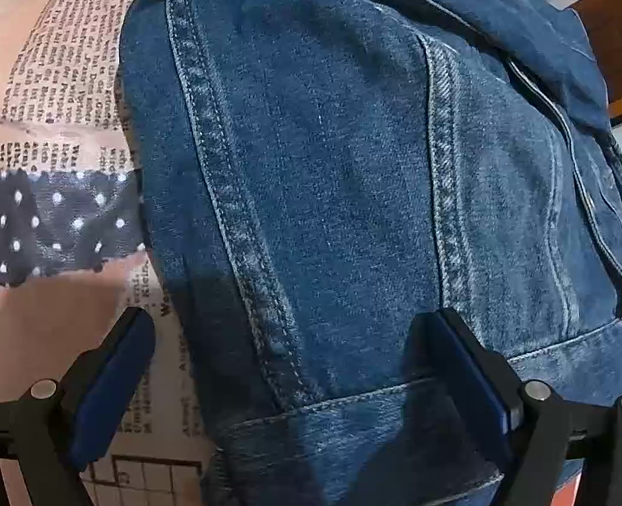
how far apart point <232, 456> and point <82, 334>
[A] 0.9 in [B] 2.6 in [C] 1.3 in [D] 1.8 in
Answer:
[B] 2.6 in
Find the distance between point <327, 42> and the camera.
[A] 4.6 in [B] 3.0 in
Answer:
[A] 4.6 in
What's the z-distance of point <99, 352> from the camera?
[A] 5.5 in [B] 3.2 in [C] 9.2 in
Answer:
[B] 3.2 in
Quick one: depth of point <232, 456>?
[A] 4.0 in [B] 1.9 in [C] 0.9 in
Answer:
[A] 4.0 in
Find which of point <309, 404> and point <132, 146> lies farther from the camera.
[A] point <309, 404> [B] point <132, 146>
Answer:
[B] point <132, 146>
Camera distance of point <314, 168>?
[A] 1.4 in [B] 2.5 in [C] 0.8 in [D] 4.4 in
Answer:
[D] 4.4 in
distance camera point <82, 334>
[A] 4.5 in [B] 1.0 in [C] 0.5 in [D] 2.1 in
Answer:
[A] 4.5 in
